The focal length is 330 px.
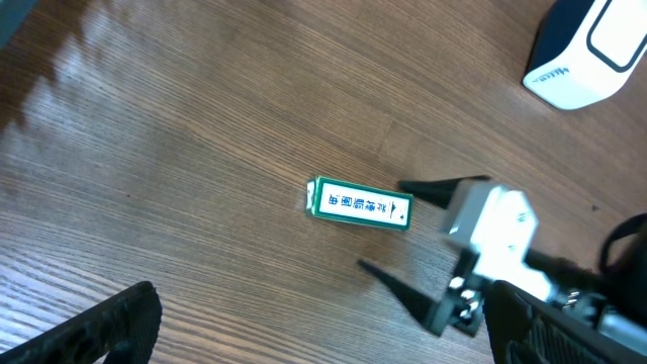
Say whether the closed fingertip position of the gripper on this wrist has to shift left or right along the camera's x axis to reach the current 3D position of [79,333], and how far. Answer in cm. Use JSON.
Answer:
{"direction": "left", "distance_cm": 4.9}

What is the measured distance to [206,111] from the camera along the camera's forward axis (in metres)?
0.267

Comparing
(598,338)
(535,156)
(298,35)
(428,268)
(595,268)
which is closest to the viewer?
(598,338)

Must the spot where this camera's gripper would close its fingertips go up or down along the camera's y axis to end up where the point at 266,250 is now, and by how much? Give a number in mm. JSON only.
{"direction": "down", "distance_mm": 23}

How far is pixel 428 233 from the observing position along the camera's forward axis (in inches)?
13.13

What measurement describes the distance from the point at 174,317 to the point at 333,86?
237 millimetres

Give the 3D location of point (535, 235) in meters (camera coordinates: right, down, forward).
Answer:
(0.248, 0.061, 0.383)

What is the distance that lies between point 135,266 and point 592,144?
1.756 feet

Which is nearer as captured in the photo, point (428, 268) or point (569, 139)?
point (428, 268)

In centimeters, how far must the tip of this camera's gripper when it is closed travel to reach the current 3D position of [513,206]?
13.5

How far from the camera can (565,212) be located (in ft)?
1.319

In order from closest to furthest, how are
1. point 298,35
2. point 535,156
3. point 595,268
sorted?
1. point 298,35
2. point 535,156
3. point 595,268

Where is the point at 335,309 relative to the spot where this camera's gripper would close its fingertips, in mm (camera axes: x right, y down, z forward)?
(10, 82, 202)

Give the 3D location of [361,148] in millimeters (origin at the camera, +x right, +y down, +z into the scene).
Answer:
(34, -33, 312)

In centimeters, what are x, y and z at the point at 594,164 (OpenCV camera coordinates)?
(35.2, -2.4, 42.3)

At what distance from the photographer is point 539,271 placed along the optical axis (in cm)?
21.5

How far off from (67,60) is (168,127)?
8.2cm

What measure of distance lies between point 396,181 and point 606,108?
339mm

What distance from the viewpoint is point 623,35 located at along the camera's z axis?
13.17 inches

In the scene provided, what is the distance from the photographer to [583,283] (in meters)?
0.206

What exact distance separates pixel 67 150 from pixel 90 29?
91mm

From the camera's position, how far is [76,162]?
23.6cm

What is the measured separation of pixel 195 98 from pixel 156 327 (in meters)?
0.210

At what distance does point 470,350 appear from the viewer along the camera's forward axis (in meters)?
0.347

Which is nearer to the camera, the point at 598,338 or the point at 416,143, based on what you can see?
the point at 598,338

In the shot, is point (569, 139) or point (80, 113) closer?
point (80, 113)

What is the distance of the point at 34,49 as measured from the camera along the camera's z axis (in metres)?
0.230
